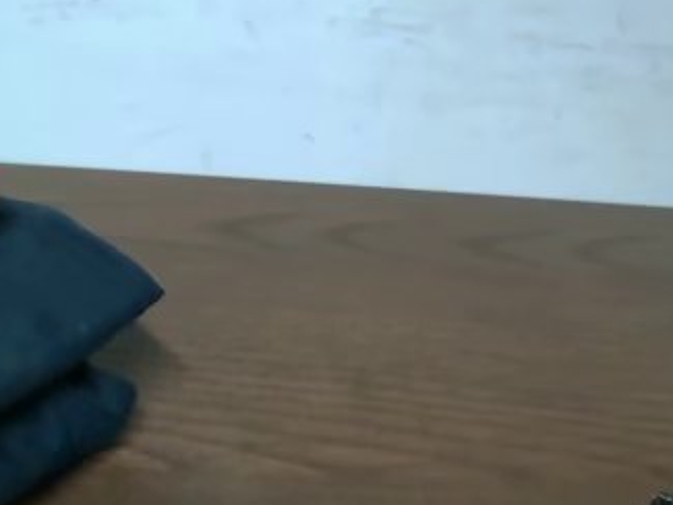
**Question:** Estimate the distance between the camera and point 560,54. I need it in m.
**Answer:** 0.587 m.

**Question:** Determine whether point 618,77 or point 106,394 is closer to the camera.
**Answer:** Point 106,394.

**Question:** I want to know how far point 187,125 is from the camera. I need it in m.
**Answer:** 0.591 m.

**Question:** More than 0.32 m between the camera and point 413,40? Write 1 for yes and 0 for no.
**Answer:** 1

**Question:** Can you tell how far point 299,48 is from the camera? I need it in m.
**Answer:** 0.569 m.

**Question:** Tell me the distance from the camera to point 531,104. I need it in m.
**Answer:** 0.605 m.

**Question:** Taking depth into account, what's the distance between point 560,54 and point 531,104? I need it in m.
**Answer:** 0.046 m.

